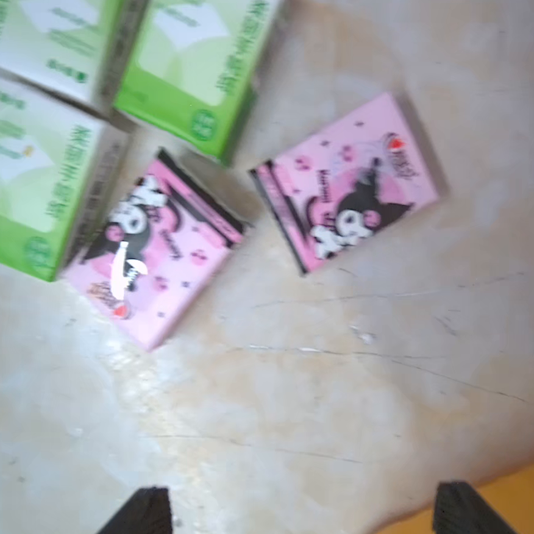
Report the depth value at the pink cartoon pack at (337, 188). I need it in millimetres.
Its depth is about 192 millimetres.
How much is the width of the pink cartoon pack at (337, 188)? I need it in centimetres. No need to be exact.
Maybe 5 centimetres.
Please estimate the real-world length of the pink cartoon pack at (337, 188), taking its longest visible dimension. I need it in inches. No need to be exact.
3 inches end to end.
